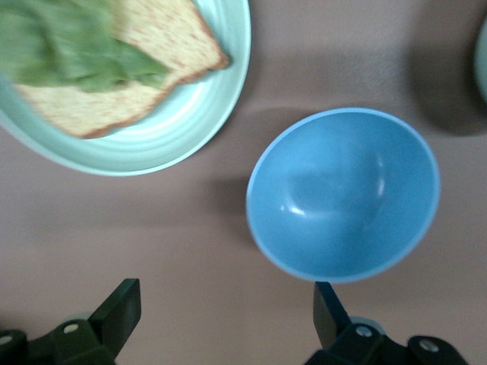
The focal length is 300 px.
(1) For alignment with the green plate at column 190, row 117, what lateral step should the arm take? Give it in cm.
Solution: 3.4 centimeters left.
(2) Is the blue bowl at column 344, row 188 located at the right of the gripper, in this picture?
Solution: Yes.
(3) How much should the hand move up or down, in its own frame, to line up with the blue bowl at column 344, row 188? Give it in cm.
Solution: 5.2 centimeters up.
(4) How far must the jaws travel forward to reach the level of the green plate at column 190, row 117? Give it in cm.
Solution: 8.2 centimeters.
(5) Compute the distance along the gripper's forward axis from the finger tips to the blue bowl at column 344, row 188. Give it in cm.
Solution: 9.6 centimeters.
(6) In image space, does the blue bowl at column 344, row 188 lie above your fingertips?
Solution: Yes.
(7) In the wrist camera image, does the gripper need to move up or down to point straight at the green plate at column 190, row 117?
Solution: Up.
